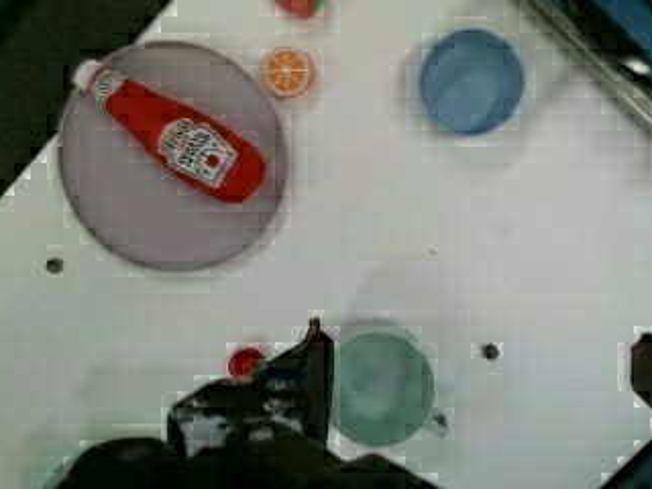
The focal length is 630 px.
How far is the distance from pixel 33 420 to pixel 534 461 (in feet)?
1.753

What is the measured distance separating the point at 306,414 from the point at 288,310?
0.567 meters

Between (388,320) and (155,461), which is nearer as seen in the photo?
(155,461)

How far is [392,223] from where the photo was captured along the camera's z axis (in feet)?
2.212

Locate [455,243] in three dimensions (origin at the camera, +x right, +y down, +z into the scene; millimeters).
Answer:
(140, -1, 674)

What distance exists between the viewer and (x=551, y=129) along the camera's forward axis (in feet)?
2.197

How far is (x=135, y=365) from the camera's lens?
0.688m

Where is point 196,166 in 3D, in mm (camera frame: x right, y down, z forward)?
(-127, -77, 629)

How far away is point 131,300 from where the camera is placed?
687mm

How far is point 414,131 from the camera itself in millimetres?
676

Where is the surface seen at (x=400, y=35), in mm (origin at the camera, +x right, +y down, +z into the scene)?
(80, -225, 673)

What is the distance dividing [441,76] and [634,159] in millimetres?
229

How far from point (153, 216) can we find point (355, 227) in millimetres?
215

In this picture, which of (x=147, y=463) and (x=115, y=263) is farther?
(x=115, y=263)

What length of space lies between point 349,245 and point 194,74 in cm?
24.6

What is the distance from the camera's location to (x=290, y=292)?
26.74 inches

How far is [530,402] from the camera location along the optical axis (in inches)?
26.22

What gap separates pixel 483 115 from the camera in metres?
0.653

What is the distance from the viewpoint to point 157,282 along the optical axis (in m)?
0.687

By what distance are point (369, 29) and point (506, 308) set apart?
33.4 centimetres

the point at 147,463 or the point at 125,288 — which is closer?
the point at 147,463
